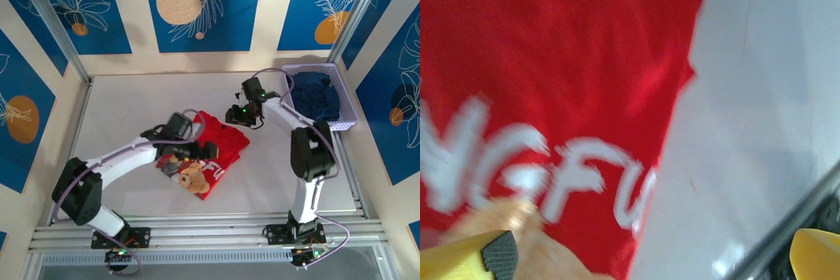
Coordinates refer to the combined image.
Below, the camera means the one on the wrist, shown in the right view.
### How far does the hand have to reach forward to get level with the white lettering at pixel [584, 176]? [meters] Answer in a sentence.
The white lettering at pixel [584, 176] lies ahead of the gripper tips, along the gripper axis, by 0.097 m.

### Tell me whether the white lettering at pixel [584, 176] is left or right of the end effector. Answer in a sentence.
The lateral correction needed for the white lettering at pixel [584, 176] is to the left.

